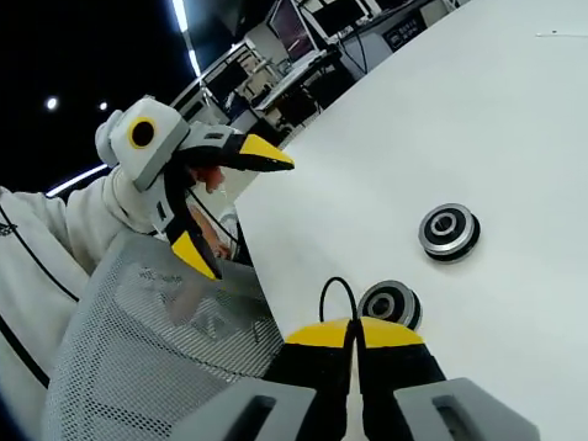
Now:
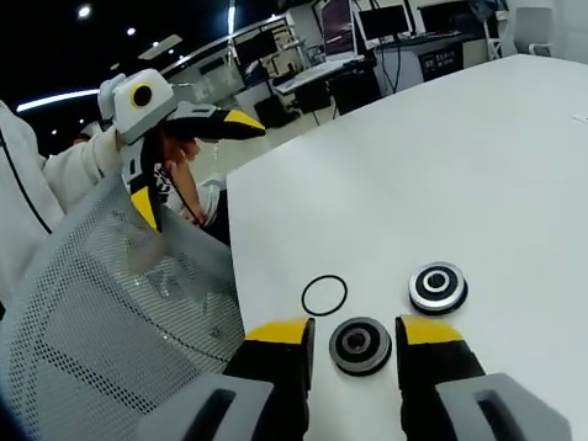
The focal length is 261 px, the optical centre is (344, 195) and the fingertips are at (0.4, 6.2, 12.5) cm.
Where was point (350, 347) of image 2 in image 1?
[376, 314]
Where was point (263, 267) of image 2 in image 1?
[287, 271]
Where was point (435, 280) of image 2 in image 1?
[442, 223]
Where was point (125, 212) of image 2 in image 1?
[151, 269]
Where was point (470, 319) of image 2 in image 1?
[490, 252]
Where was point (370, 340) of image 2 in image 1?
[394, 303]
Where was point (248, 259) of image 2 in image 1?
[271, 270]
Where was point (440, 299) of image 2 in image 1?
[452, 241]
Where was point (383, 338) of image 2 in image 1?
[407, 297]
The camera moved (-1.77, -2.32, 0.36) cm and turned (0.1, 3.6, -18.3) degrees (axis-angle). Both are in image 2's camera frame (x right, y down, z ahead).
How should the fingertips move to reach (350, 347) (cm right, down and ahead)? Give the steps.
Same point in image 1: (376, 314)
Lens distortion: too large to triangulate
Depth by eye ~ 15.4 cm
Right of the camera ~ 0.4 cm
Down from the camera ~ 10.3 cm
Offset = (right, down, depth) - fingertips = (0.4, 10.3, 15.4) - (0.4, 6.2, 12.5) = (0.0, 4.1, 2.9) cm
Between the fingers? no
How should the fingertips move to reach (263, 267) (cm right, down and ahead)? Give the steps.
Same point in image 1: (287, 271)
Lens distortion: too large to triangulate
Depth by eye ~ 27.6 cm
Right of the camera ~ -9.2 cm
Down from the camera ~ 8.2 cm
Offset = (right, down, depth) - fingertips = (-9.2, 8.2, 27.6) - (0.4, 6.2, 12.5) = (-9.6, 2.0, 15.1) cm
Between the fingers? no
